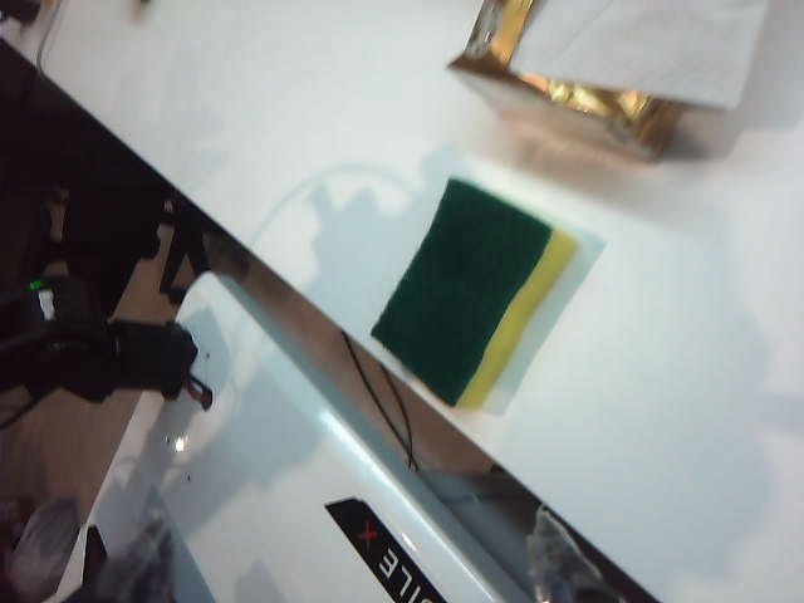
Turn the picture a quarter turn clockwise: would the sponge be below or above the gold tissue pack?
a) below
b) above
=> b) above
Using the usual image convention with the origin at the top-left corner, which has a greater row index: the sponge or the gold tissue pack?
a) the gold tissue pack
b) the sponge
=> b) the sponge
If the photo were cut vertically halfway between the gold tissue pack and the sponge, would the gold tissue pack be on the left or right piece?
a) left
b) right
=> b) right
